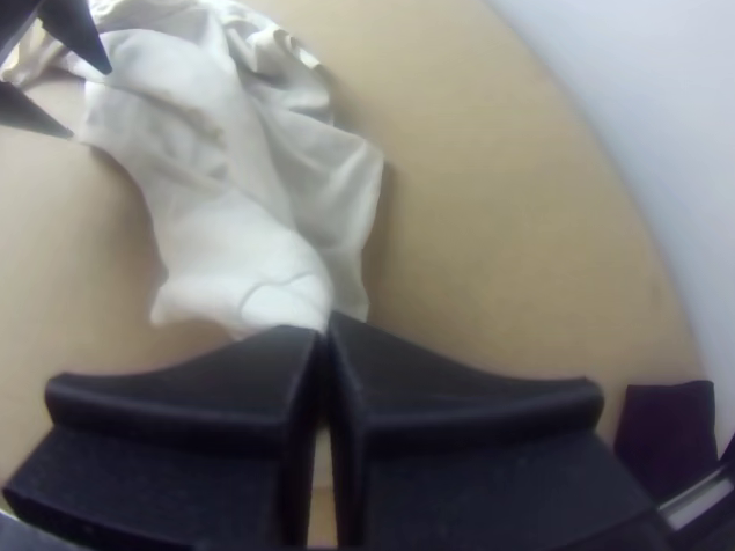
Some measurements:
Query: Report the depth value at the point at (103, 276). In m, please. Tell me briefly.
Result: Approximately 0.250m.
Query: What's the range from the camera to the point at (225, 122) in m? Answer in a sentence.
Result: The point at (225, 122) sits about 0.222m away.
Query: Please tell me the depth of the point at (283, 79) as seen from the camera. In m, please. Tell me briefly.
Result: Approximately 0.280m.
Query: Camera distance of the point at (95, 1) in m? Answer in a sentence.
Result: The point at (95, 1) sits about 0.278m away.
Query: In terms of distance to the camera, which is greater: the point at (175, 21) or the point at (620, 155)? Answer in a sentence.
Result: The point at (620, 155), it's more distant.
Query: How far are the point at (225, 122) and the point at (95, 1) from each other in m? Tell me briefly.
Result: About 0.289m, straight-line.
